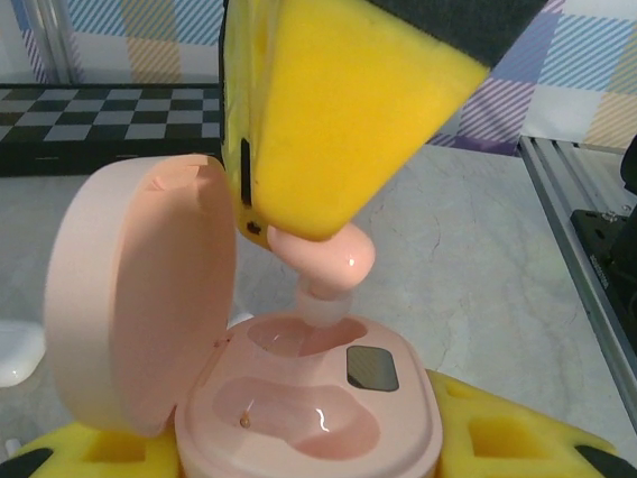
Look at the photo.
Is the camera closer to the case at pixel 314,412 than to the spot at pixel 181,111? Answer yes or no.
Yes.
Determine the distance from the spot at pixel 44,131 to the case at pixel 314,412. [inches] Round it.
20
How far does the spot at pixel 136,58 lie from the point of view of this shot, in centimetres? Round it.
69
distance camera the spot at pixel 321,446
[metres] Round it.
0.06
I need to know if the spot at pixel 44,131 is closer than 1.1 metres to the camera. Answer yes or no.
Yes.
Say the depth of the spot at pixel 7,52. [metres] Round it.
0.62
